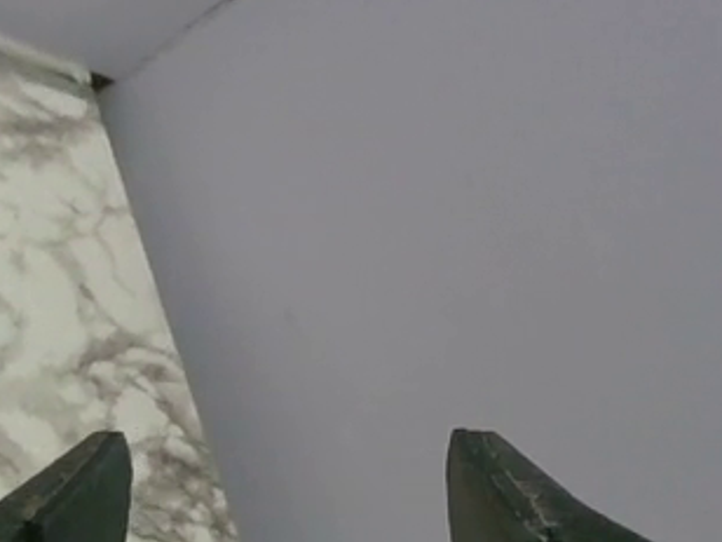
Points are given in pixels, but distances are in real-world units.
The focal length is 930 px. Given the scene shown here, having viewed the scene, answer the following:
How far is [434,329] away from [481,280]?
0.049 meters

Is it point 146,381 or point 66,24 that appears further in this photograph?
point 66,24

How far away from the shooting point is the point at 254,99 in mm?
755

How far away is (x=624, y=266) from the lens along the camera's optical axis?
61.7 centimetres

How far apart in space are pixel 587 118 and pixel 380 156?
0.503 ft

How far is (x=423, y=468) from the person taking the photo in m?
0.663

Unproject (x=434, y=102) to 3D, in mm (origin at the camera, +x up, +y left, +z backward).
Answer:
(123, -54, -687)

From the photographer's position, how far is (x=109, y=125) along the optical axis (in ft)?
2.645

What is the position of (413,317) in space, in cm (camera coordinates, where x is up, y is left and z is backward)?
(-3.5, -3.8, -67.8)

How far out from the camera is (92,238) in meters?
0.675

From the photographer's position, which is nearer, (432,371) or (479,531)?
(479,531)

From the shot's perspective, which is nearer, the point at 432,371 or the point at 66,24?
the point at 432,371

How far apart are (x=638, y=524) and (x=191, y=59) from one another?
50.9 centimetres

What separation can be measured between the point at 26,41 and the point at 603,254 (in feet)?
1.515

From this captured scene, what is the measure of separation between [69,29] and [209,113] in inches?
5.02

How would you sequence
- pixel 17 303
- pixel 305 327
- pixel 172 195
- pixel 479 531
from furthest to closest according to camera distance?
pixel 172 195 → pixel 305 327 → pixel 17 303 → pixel 479 531

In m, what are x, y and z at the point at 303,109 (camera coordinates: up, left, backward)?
(0.126, 0.046, -0.734)

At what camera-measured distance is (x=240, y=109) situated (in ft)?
2.496

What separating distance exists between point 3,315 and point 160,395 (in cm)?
14.2

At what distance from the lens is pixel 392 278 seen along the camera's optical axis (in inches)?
27.10

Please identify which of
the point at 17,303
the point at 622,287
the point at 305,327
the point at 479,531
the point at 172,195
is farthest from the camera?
the point at 172,195

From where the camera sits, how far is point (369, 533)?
67.4 centimetres

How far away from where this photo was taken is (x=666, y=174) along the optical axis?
612 mm
